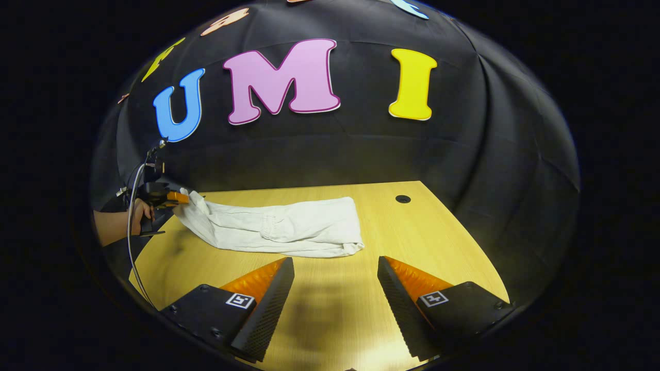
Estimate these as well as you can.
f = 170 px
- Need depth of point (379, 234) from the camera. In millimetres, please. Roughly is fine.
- I'd estimate 429 mm.
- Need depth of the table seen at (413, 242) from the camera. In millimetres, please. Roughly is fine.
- I'd estimate 375 mm.
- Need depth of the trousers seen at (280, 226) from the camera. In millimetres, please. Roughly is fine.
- I'd estimate 463 mm.
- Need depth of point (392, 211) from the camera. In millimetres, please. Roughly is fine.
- I'd estimate 522 mm.
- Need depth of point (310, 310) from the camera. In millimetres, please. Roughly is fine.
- I'd estimate 230 mm.
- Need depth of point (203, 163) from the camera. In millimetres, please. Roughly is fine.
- I'd estimate 563 mm.
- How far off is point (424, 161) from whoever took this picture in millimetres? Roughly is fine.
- Close to 624 mm.
